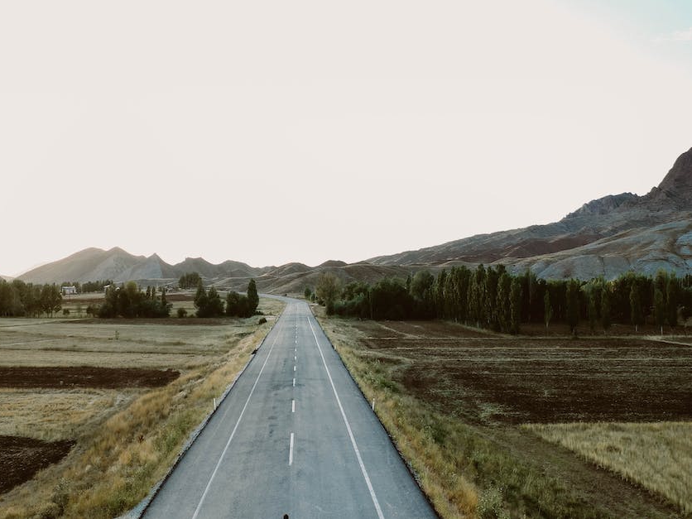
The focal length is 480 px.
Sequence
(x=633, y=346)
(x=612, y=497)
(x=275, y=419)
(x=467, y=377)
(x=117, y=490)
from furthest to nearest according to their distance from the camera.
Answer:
(x=633, y=346) > (x=467, y=377) > (x=275, y=419) > (x=612, y=497) > (x=117, y=490)

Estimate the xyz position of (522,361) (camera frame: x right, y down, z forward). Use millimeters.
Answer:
(17421, 10238, 49897)

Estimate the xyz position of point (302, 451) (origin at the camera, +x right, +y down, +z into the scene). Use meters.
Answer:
(-1.86, 7.95, 19.67)

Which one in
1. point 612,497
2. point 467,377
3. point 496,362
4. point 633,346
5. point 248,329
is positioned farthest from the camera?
point 248,329

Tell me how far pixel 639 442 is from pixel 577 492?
8.29 m

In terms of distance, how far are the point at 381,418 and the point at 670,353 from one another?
47513 millimetres

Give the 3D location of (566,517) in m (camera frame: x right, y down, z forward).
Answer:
(7.03, 8.36, 16.25)

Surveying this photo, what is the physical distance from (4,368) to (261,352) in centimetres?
2452

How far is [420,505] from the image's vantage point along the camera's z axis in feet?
50.5

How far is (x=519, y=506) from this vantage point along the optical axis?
54.0 feet

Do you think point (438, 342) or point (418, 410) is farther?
point (438, 342)

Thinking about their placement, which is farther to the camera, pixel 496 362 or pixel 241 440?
pixel 496 362

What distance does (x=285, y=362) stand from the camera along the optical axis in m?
41.1

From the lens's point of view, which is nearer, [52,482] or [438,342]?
[52,482]

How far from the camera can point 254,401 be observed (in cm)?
2814

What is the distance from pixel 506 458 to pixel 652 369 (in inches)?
1299

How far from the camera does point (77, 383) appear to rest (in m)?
37.2

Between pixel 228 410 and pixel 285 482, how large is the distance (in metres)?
10.3

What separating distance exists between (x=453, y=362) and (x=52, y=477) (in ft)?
120

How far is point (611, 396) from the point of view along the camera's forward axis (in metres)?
34.9

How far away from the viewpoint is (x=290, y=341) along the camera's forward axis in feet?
184

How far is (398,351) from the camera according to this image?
55.4 metres

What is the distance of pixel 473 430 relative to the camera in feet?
82.9
